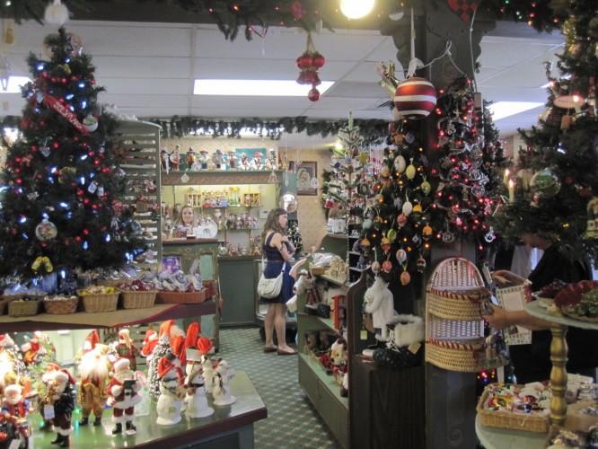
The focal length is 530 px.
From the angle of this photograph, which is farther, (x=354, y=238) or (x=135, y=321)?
(x=354, y=238)

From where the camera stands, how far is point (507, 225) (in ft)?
6.36

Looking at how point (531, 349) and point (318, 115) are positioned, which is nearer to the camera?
point (531, 349)

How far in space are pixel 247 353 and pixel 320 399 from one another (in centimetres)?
227

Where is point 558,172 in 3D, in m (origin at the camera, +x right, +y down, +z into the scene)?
(0.87, -0.17, 1.76)

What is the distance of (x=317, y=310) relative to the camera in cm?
489

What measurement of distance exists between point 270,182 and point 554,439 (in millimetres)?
6875

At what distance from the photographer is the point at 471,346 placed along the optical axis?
10.4ft

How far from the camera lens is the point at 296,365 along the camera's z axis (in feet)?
20.1

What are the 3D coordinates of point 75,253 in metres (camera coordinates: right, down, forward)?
(-1.19, 0.16, 2.81)

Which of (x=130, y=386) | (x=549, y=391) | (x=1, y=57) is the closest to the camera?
(x=549, y=391)

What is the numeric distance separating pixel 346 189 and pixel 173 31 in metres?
2.48

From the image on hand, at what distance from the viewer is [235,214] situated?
28.3ft

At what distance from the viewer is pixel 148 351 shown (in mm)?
3113

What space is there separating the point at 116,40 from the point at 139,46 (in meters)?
0.20

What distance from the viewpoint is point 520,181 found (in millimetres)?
1923

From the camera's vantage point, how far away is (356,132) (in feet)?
18.8

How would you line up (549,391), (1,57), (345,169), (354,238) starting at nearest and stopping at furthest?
(549,391), (1,57), (354,238), (345,169)

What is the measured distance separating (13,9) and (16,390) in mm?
1936

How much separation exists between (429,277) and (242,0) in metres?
2.00

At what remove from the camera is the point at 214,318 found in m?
6.58

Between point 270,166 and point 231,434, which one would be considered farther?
point 270,166

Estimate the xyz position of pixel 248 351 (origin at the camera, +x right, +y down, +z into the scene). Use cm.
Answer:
(-64, 160, 666)
